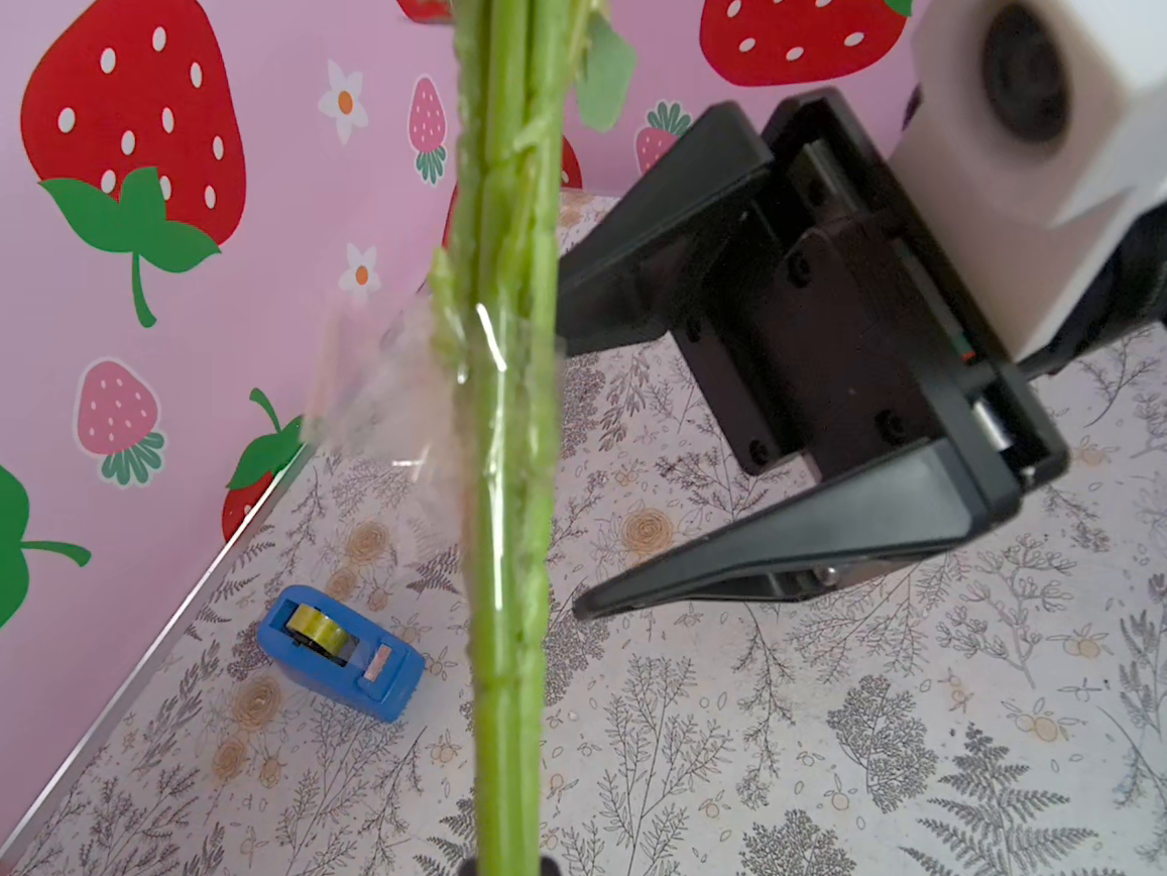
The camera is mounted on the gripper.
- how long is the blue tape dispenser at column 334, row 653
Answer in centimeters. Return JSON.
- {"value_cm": 12.4}
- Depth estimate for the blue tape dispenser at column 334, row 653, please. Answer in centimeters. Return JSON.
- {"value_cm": 47.2}
